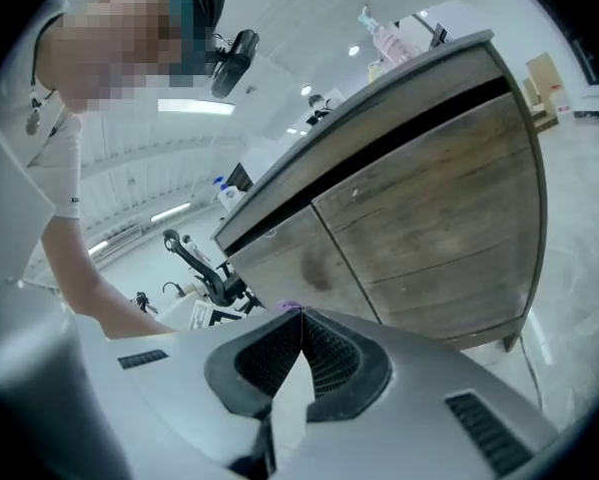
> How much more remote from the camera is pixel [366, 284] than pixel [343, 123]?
117 mm
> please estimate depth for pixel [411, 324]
279 mm
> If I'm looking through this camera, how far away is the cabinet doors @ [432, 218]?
179 mm
